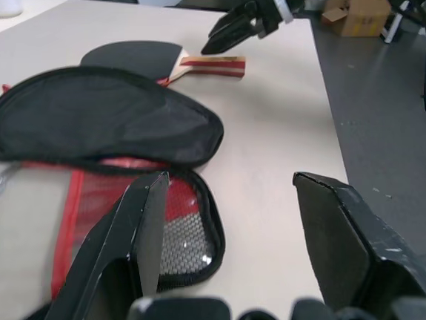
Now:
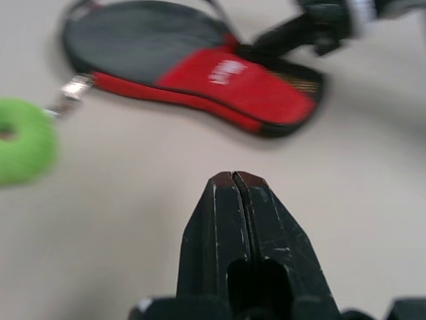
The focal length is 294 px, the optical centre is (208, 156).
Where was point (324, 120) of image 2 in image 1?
[224, 151]
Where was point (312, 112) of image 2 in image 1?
[210, 148]
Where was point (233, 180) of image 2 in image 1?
on the gripper
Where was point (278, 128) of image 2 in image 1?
[180, 169]
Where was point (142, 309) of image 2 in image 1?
on the gripper
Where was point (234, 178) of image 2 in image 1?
on the gripper
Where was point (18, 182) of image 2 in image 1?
out of view
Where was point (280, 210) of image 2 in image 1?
on the gripper
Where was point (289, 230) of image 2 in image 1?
on the gripper
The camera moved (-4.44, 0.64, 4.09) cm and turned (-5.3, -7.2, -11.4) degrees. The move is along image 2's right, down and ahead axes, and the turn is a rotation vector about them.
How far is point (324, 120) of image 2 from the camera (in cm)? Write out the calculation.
Same point in image 1: (224, 151)
Lens distortion: small
Corrected for the turn = (224, 151) rotated by (5.3, 7.2, 11.4) degrees = (265, 131)
Disparity in x = 265 - 324 = -59 px
Pixels from centre = 265 - 208 = 57 px
Depth = (focal length * move right - pixels from centre * move ahead) / disparity = (294 * (-4.44) - 57 * 4.09) / (-59) = (-1305.36 - 233.13) / (-59) = -1538.49 / (-59) = 26.1 cm
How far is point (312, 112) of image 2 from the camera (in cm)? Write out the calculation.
Same point in image 1: (210, 148)
Lens distortion: small
Corrected for the turn = (210, 148) rotated by (5.3, 7.2, 11.4) degrees = (251, 125)
Disparity in x = 251 - 312 = -61 px
Pixels from centre = 251 - 208 = 43 px
Depth = (focal length * move right - pixels from centre * move ahead) / disparity = (294 * (-4.44) - 43 * 4.09) / (-61) = (-1305.36 - 175.87) / (-61) = -1481.23 / (-61) = 24.3 cm
